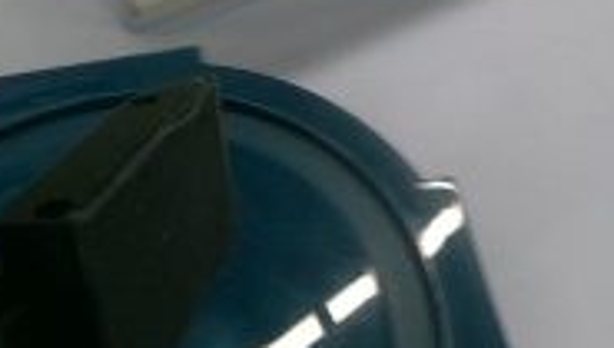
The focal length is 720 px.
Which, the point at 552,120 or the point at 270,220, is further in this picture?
the point at 552,120

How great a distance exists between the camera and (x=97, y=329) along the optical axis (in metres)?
0.079

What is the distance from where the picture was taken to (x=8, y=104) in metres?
0.181

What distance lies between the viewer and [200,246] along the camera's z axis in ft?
0.332

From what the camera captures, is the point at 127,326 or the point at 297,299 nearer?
the point at 127,326

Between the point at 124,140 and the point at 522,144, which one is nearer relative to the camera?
the point at 124,140

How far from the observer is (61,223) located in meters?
0.076

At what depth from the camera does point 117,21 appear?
27.8cm

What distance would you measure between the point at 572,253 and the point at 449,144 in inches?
2.20

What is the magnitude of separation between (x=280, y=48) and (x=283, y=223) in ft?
0.377

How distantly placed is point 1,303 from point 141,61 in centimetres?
11.6

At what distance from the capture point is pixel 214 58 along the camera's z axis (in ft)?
0.879

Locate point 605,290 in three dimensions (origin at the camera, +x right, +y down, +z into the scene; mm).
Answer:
(94, 37, 217)

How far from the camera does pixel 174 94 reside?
0.340 ft

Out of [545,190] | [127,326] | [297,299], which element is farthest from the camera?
[545,190]

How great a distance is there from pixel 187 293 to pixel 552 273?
15.5 cm

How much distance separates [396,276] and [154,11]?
0.157 meters

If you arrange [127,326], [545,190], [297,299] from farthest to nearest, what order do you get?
[545,190] → [297,299] → [127,326]

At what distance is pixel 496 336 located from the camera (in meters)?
0.150

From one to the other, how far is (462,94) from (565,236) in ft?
0.209

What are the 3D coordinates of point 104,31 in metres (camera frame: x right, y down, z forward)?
(-0.071, -0.052, 0.276)

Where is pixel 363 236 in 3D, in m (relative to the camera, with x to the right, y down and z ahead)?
(0.013, 0.014, 0.166)

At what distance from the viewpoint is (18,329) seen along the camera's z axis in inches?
3.07
